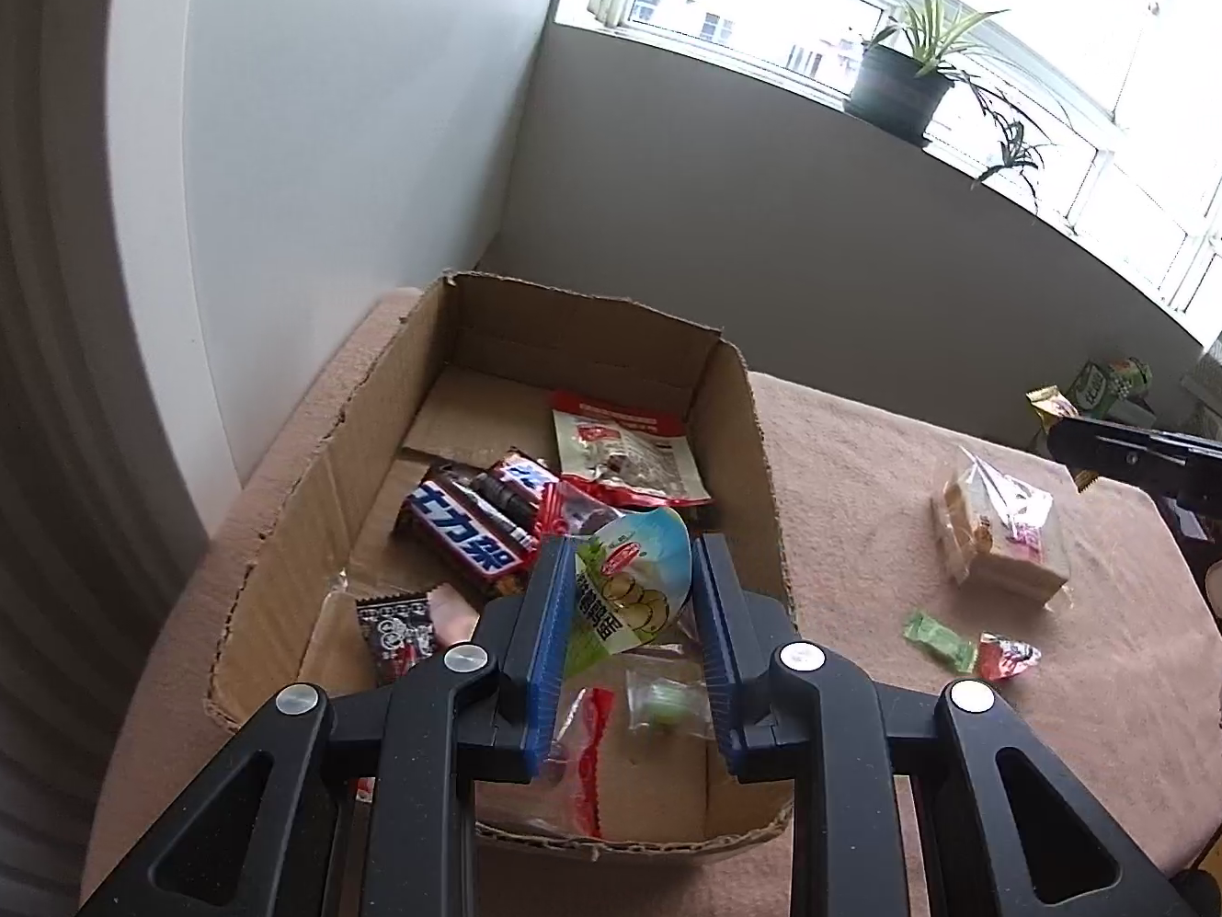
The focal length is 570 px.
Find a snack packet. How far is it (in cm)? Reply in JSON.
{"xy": [631, 459], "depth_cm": 27.0}
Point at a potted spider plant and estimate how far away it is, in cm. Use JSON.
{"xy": [896, 94], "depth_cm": 65.0}
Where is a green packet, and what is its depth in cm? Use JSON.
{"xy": [947, 646], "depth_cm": 25.6}
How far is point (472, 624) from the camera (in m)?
0.196
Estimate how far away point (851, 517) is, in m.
0.324
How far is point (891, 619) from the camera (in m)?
0.268
